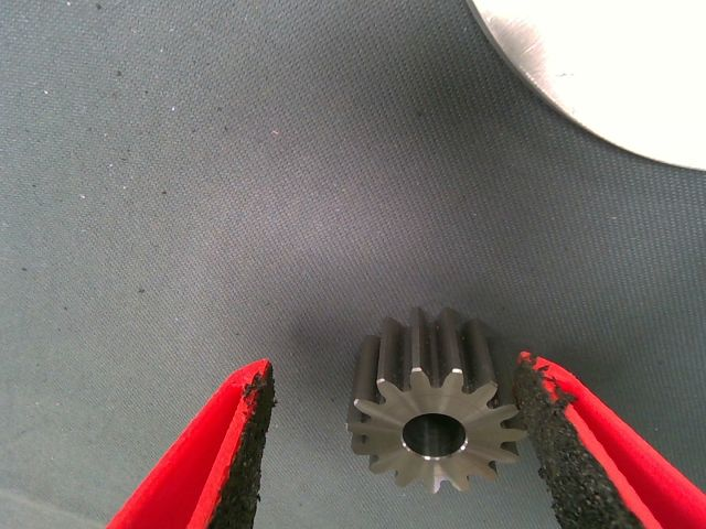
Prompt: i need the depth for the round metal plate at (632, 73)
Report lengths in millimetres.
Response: 77 mm

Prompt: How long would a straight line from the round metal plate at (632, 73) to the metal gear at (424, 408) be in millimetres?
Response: 78 mm

